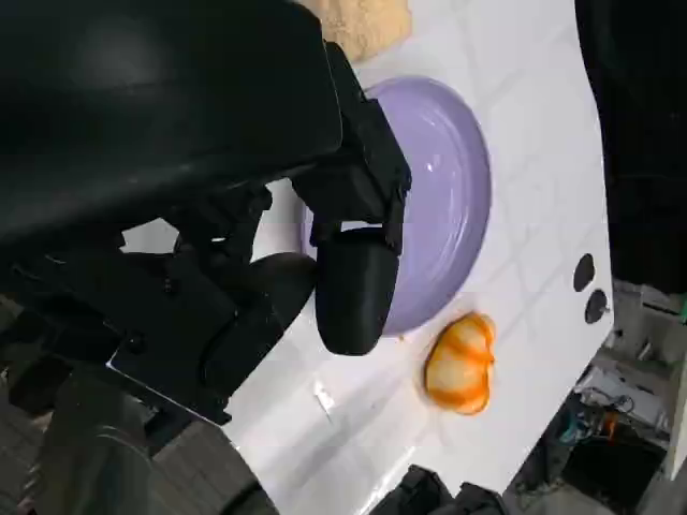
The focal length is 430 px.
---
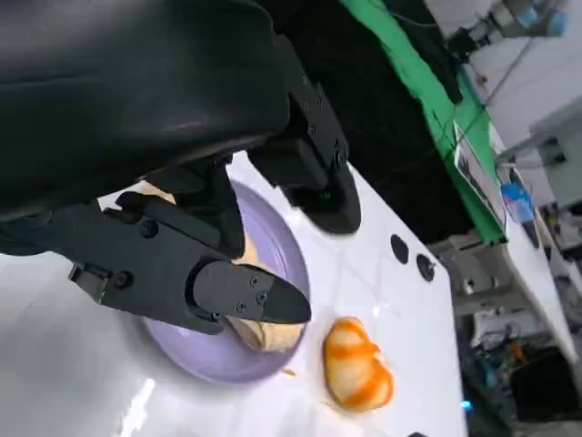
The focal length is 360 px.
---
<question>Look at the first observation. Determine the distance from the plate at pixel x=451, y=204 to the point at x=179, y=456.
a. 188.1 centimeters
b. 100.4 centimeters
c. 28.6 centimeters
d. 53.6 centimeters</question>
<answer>b. 100.4 centimeters</answer>
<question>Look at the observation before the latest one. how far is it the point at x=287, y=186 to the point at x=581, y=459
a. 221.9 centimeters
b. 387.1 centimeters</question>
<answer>a. 221.9 centimeters</answer>
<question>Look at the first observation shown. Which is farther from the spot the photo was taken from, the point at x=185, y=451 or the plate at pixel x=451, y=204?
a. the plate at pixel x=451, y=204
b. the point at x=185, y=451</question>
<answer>b. the point at x=185, y=451</answer>
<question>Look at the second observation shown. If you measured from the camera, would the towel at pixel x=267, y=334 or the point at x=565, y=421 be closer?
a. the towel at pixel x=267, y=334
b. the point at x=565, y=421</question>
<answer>a. the towel at pixel x=267, y=334</answer>
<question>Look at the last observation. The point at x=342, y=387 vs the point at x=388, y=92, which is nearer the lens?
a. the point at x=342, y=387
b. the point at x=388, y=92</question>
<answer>a. the point at x=342, y=387</answer>
